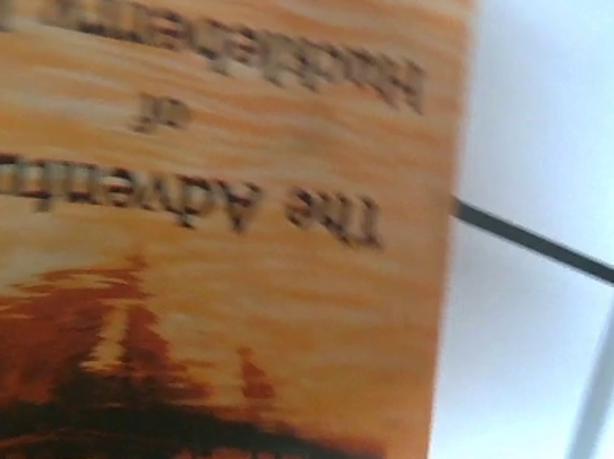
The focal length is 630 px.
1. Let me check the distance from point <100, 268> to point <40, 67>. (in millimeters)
The distance is about 30 millimetres.
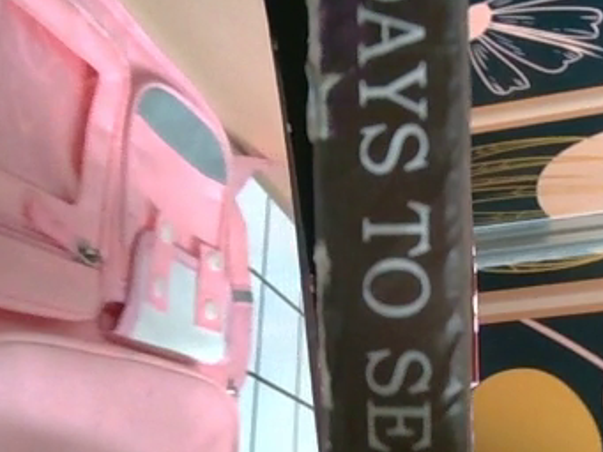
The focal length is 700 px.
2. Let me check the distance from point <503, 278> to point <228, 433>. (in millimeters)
The distance is about 535 millimetres.
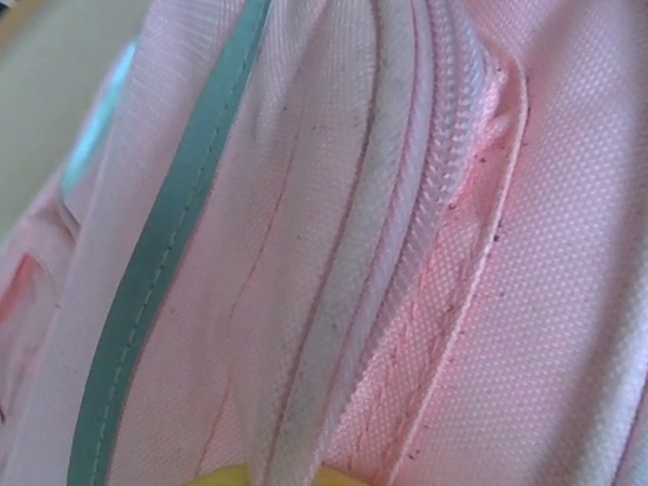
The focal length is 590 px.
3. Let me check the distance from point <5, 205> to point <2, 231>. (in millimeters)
The distance is about 24 millimetres.
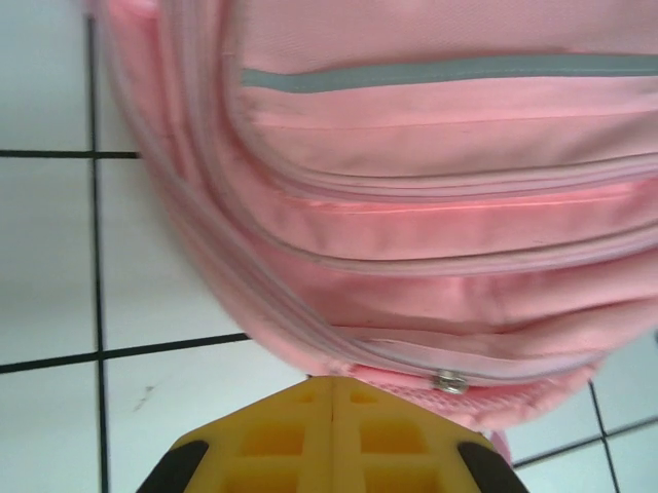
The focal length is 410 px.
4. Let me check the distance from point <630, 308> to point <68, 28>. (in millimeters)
The distance is about 309 millimetres.
